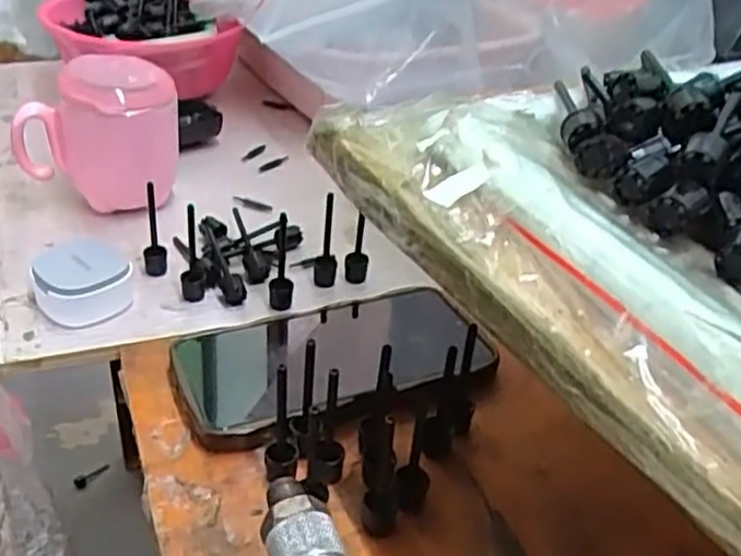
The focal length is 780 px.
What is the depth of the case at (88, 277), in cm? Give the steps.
Opposite edges: (31, 283), (133, 283)
Physical size ≈ 6.2 cm
Apparent size = 133 − 31 = 102 px
Depth = focal length × physical size / apparent size = 780 × 6.2 / 102 = 47.4 cm
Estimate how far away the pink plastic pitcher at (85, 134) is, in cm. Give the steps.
Opposite edges: (10, 134), (178, 134)
Physical size ≈ 11.8 cm
Apparent size = 178 − 10 = 168 px
Depth = focal length × physical size / apparent size = 780 × 11.8 / 168 = 54.8 cm
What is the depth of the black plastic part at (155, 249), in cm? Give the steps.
Opposite edges: (152, 182), (152, 277)
Physical size ≈ 5.9 cm
Apparent size = 277 − 182 = 95 px
Depth = focal length × physical size / apparent size = 780 × 5.9 / 95 = 48.4 cm
